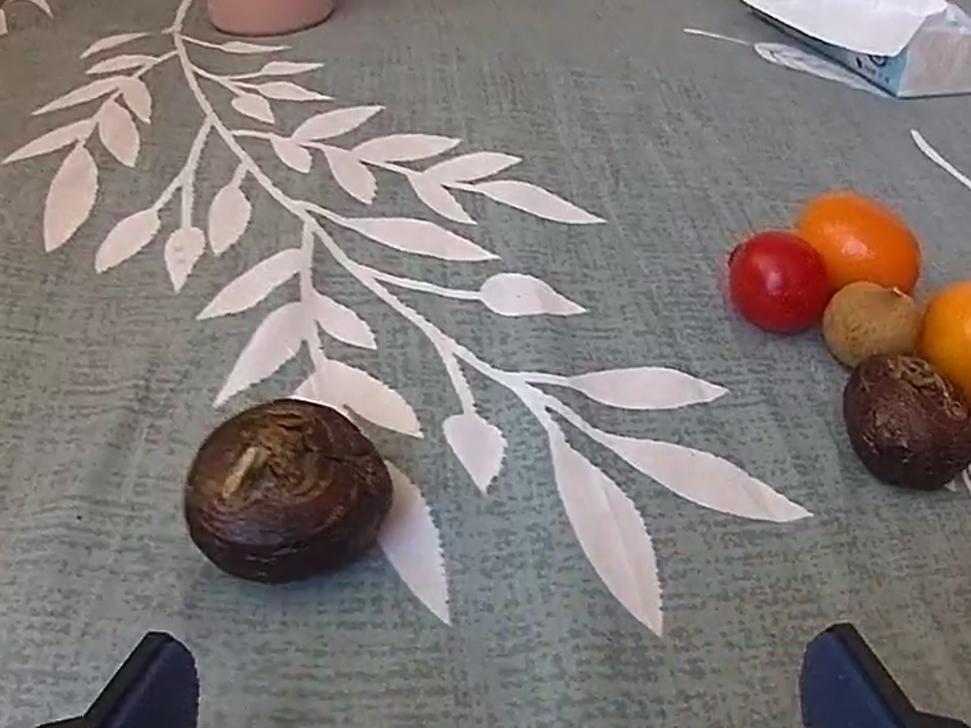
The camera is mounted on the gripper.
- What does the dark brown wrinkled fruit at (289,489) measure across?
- 0.041 m.
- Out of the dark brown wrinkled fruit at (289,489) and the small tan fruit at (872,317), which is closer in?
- The dark brown wrinkled fruit.
